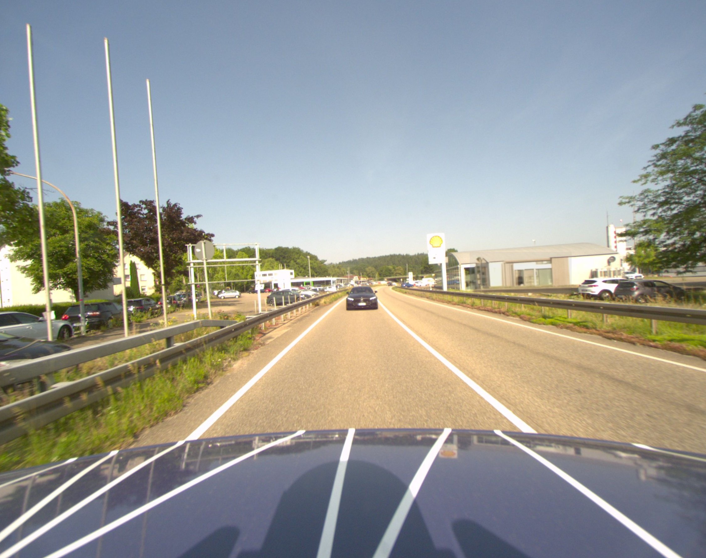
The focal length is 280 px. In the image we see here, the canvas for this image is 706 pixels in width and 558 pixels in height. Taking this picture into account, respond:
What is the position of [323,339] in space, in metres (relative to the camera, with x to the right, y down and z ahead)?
(-0.93, 1.90, 8.80)

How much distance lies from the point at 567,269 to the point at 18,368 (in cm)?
5025

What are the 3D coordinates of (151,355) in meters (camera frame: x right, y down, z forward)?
(-3.52, 1.35, 4.92)

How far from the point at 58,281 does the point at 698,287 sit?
6260 centimetres

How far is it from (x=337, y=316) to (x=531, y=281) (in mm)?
25164

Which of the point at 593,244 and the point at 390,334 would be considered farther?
the point at 593,244

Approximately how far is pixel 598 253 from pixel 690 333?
42.5m

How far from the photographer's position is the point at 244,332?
7546mm

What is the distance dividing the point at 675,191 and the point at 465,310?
18.3 meters

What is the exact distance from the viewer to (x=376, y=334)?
30.5 ft

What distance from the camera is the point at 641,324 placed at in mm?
6608

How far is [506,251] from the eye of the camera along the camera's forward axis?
45126 millimetres

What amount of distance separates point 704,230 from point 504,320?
52.9 feet

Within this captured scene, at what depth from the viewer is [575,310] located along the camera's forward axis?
8.64 metres

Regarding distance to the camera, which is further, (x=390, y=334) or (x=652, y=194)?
(x=652, y=194)

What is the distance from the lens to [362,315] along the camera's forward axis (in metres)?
15.1

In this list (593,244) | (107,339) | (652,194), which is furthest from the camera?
(593,244)

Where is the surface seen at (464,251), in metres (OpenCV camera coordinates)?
(18.80, -4.51, 48.15)

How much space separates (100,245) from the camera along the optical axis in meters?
33.6

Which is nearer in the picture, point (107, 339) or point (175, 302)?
point (107, 339)

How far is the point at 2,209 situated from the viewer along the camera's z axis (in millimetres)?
7118

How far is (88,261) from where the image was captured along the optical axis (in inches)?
1250

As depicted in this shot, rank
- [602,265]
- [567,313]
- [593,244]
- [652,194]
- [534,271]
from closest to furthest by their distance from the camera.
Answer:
1. [567,313]
2. [652,194]
3. [534,271]
4. [602,265]
5. [593,244]
